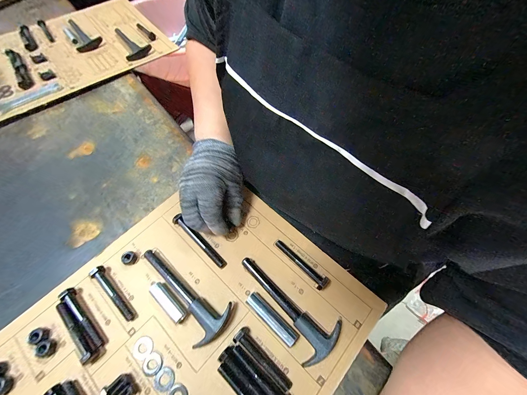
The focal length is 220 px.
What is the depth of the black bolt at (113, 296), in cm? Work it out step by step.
Edge pixels: (94, 268), (135, 317)
Actual span ~ 7.5 cm
Span in pixels = sqrt((135 - 94)**2 + (317 - 268)**2) = 64 px
Depth = focal length * actual span / span in pixels = 220 * 7.5 / 64 = 25.8 cm
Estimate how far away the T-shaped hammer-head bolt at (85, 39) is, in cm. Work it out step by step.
Edge pixels: (68, 21), (102, 41)
Actual span ~ 8.9 cm
Span in pixels = sqrt((102 - 68)**2 + (41 - 21)**2) = 39 px
Depth = focal length * actual span / span in pixels = 220 * 8.9 / 39 = 50.2 cm
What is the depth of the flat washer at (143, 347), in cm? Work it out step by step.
Edge pixels: (150, 337), (135, 358)
Actual span ~ 2.7 cm
Span in pixels = sqrt((150 - 135)**2 + (358 - 337)**2) = 26 px
Depth = focal length * actual span / span in pixels = 220 * 2.7 / 26 = 22.8 cm
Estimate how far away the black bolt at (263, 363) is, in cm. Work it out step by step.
Edge pixels: (238, 331), (288, 391)
Actual span ~ 8.0 cm
Span in pixels = sqrt((288 - 238)**2 + (391 - 331)**2) = 78 px
Depth = focal length * actual span / span in pixels = 220 * 8.0 / 78 = 22.6 cm
